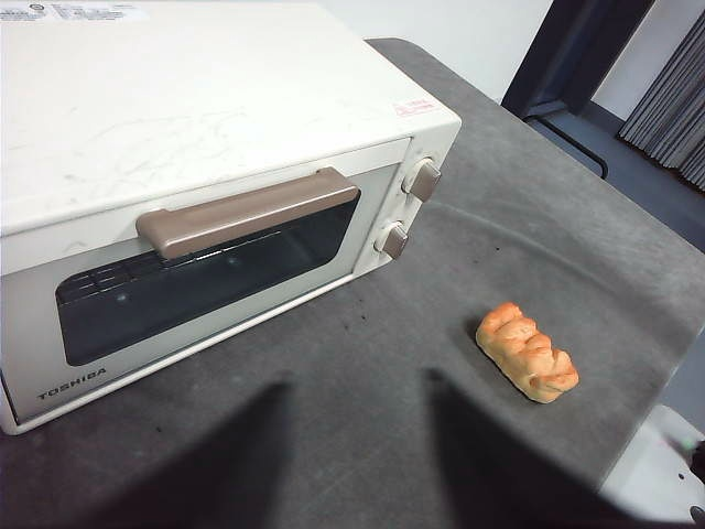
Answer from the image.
> Guess how far the oven at (220, 165) is from the lens. Answer in inches. Say it as you would aloud.
eleven inches
> Does the golden-brown bread at (527, 351) measure wider than 4.4 inches across?
no
> Find the distance between the golden-brown bread at (527, 351) and the oven at (220, 165). Answer in inches. Say it as you would aloud.
fourteen inches
